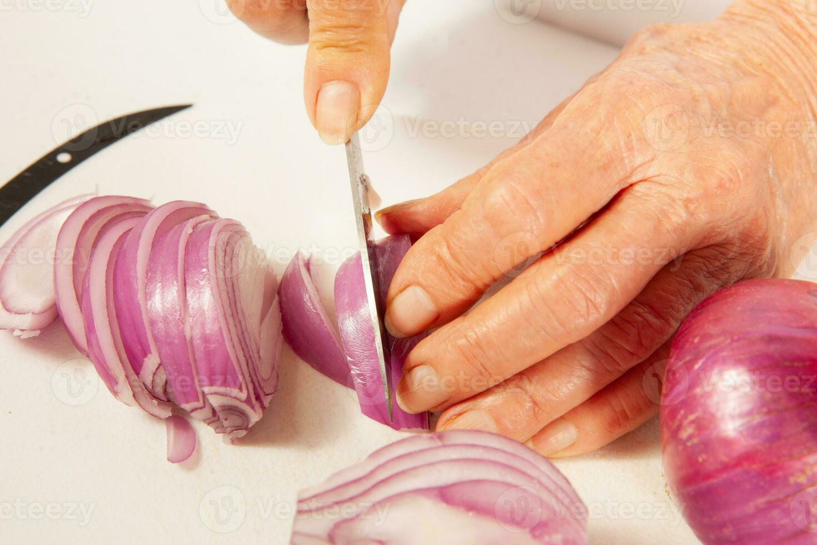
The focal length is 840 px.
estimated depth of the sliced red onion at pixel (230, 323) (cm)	21
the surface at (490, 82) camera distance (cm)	30
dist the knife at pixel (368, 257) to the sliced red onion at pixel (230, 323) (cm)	4
